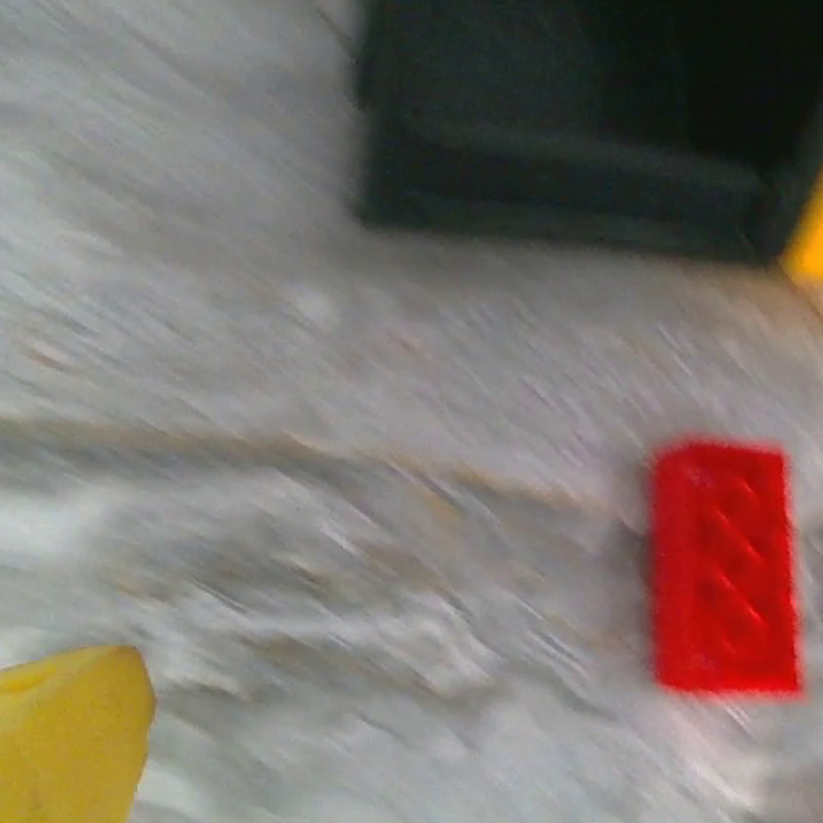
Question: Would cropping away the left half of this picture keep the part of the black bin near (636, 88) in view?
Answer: yes

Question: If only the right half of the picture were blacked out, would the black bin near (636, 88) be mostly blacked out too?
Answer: yes

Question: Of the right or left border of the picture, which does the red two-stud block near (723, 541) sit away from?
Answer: left

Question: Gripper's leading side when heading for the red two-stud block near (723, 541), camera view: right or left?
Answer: right

